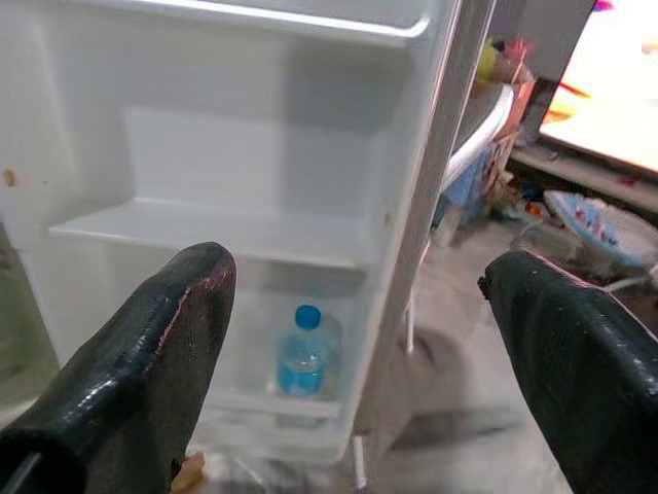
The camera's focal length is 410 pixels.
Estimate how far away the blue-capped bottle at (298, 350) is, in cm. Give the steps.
True size ≈ 5.9 cm
Endpoints: (279, 350), (326, 350)
Size in pixels = 326 - 279 = 47 px
Depth = focal length × true size / size in pixels = 410 × 5.9 / 47 = 51.5 cm
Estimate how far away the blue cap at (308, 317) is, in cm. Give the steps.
True size ≈ 3.1 cm
Endpoints: (295, 317), (321, 317)
Size in pixels = 321 - 295 = 26 px
Depth = focal length × true size / size in pixels = 410 × 3.1 / 26 = 48.9 cm
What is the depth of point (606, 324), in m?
0.07
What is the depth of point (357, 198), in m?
0.42
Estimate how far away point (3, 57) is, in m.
0.33
